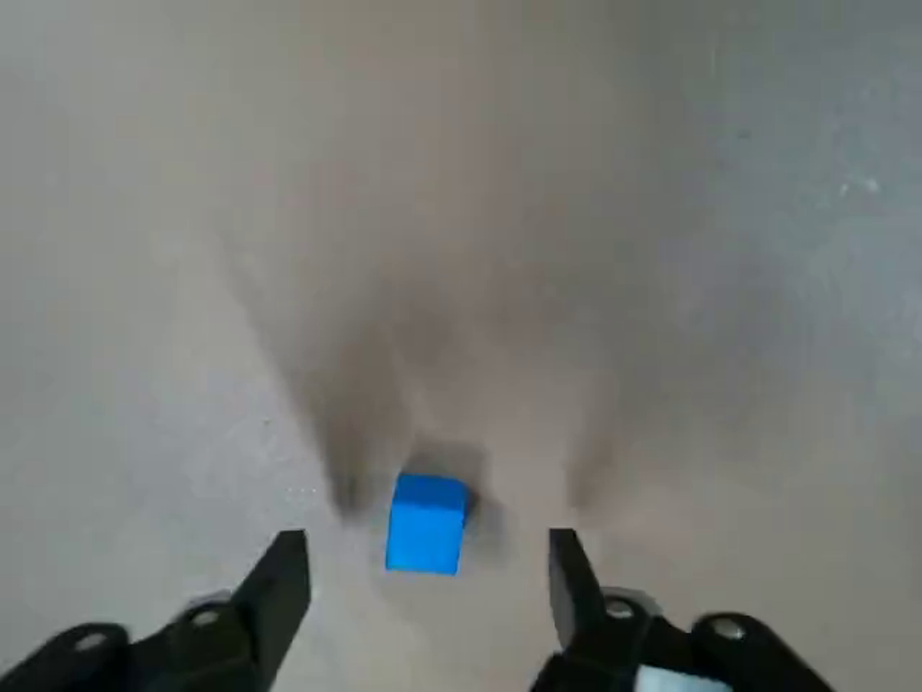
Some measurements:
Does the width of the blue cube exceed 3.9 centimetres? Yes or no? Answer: no
